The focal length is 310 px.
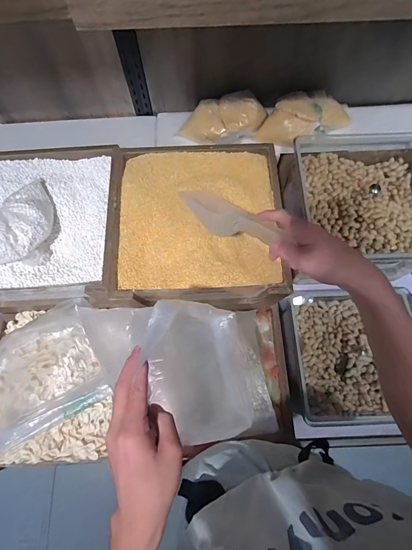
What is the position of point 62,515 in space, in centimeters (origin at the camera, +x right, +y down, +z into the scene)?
(-67.8, 113.1, 147.9)

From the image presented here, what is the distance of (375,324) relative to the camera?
1.293ft

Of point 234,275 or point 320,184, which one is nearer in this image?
point 234,275

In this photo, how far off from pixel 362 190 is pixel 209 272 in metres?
0.40

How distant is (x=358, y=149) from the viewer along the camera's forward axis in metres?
0.75

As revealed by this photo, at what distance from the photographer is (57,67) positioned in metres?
0.67

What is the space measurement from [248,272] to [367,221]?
11.33 inches

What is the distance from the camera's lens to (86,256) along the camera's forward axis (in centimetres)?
65.5

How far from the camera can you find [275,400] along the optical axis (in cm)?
71.3

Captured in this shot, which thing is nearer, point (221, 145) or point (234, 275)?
point (234, 275)

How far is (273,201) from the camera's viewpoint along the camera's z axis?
65.3 centimetres

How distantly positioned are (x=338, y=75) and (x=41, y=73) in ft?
2.18

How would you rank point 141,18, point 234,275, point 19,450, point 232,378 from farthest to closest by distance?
point 19,450, point 234,275, point 232,378, point 141,18

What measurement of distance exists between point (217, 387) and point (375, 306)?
250mm

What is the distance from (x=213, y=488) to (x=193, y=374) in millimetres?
172

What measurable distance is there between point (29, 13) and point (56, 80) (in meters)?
0.40

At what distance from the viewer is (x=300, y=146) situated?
0.70 m

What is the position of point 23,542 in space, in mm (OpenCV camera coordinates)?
(-914, 1335, 1569)

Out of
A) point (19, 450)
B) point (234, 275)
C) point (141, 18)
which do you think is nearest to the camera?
point (141, 18)

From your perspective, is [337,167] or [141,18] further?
[337,167]

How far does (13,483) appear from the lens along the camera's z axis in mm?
1627

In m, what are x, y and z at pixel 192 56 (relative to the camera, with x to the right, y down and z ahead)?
(-0.028, -0.459, 0.661)

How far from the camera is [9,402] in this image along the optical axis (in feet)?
2.24
